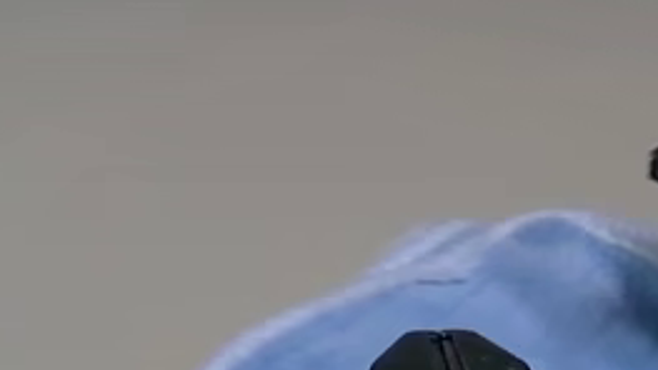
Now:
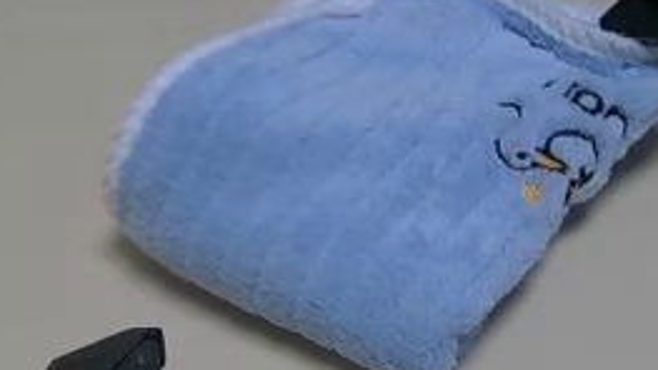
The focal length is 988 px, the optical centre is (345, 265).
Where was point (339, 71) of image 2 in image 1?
hidden
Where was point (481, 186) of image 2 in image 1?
out of view
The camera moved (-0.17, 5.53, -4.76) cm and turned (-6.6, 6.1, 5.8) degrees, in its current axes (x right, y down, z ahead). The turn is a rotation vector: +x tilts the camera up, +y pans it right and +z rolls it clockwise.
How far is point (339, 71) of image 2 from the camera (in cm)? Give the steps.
Match in image 1: hidden, so can't triangulate
Depth by eye ≈ 29.5 cm
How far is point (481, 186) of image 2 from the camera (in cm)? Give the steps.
Match in image 1: out of view, so can't triangulate
Depth by eye ≈ 27.0 cm
